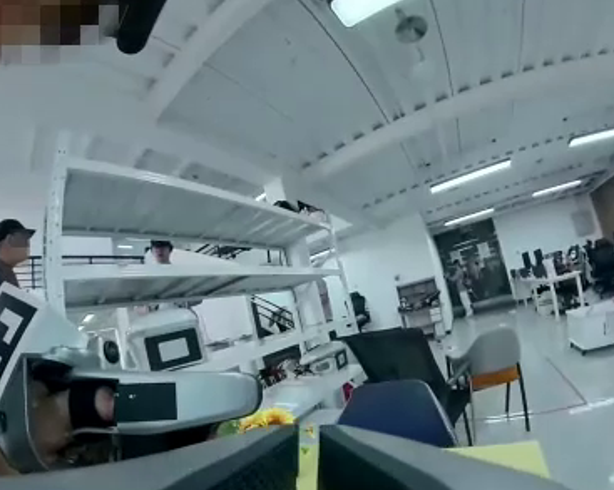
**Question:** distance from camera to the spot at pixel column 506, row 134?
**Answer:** 304.0cm

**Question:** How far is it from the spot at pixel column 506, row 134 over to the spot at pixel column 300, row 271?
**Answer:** 365.0cm

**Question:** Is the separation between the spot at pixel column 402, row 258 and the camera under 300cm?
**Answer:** no

